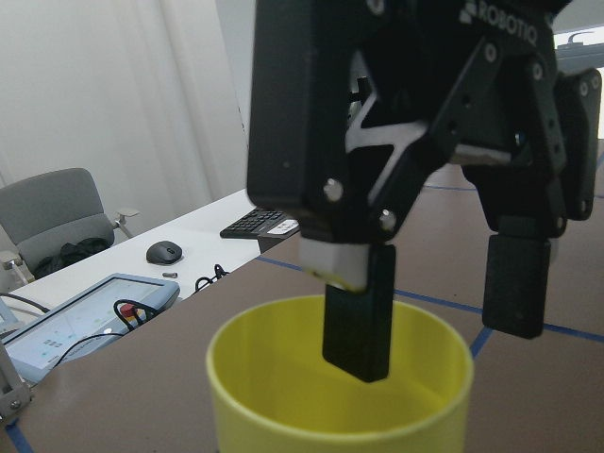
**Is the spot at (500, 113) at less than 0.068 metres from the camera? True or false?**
false

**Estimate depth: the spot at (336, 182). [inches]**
4.3 inches

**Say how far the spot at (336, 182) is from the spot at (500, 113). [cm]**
7.7 centimetres

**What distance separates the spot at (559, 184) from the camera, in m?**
0.162 metres

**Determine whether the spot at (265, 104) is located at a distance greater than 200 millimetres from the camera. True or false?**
false

